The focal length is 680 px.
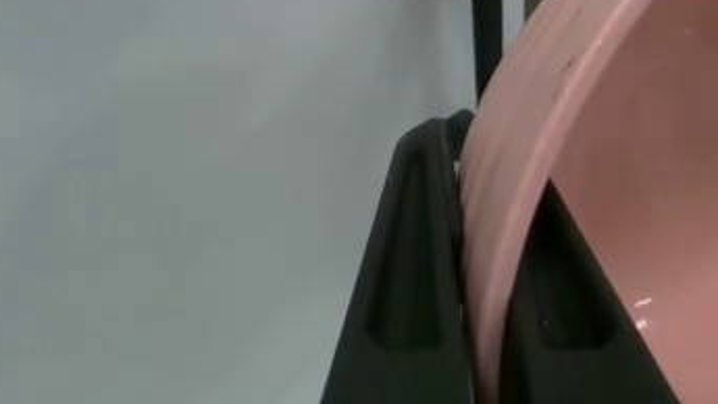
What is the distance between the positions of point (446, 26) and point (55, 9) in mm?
131

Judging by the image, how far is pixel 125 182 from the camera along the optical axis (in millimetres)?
196

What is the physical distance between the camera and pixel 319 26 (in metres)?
0.209

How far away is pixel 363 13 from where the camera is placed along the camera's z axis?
217 millimetres

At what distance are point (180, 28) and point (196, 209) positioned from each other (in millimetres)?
58

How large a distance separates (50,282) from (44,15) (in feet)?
0.250

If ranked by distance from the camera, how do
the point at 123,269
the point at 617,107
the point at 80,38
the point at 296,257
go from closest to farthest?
the point at 617,107 → the point at 80,38 → the point at 123,269 → the point at 296,257

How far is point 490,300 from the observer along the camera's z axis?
82 mm

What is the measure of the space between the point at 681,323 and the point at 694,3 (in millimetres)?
76

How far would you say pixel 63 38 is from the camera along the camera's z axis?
6.55 inches

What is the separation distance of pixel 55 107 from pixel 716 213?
0.539 feet

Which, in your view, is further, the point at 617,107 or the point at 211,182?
the point at 211,182

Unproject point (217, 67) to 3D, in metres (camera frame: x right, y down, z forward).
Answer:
(-0.039, -0.038, 0.195)

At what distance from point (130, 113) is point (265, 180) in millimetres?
53

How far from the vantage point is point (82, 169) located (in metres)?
0.187

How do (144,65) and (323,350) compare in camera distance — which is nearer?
(144,65)

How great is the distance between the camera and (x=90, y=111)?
18.0 centimetres

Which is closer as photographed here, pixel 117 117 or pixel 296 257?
pixel 117 117

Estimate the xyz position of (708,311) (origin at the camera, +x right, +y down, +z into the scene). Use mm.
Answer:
(86, 27, 161)

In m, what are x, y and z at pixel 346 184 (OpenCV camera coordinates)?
(-0.004, -0.007, 0.250)

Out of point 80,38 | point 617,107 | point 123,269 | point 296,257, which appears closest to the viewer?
point 617,107

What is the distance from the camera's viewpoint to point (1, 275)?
18.9cm

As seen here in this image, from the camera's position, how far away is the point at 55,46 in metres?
0.166
